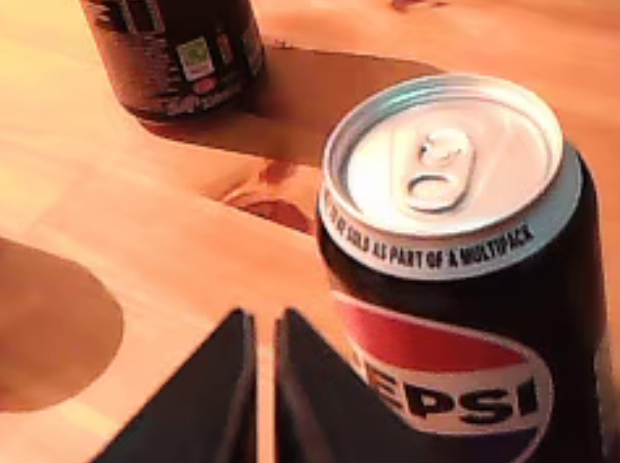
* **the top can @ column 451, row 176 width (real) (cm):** 5.7
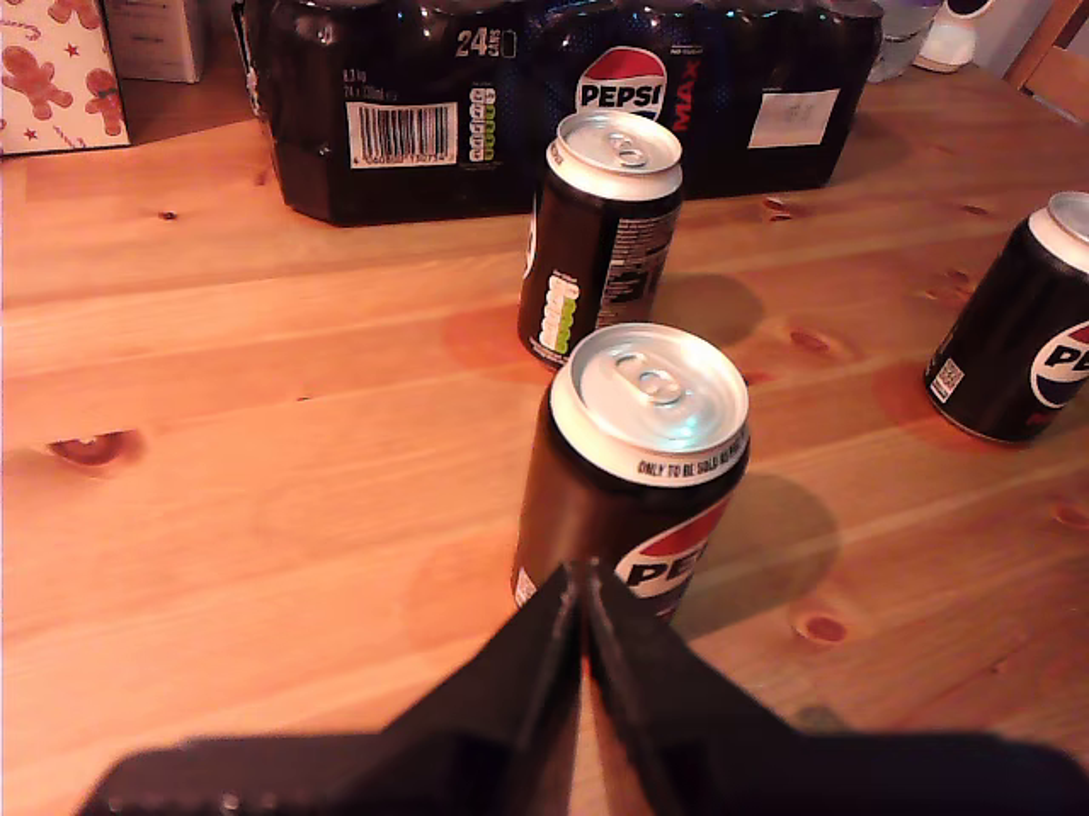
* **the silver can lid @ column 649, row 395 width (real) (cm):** 5.7
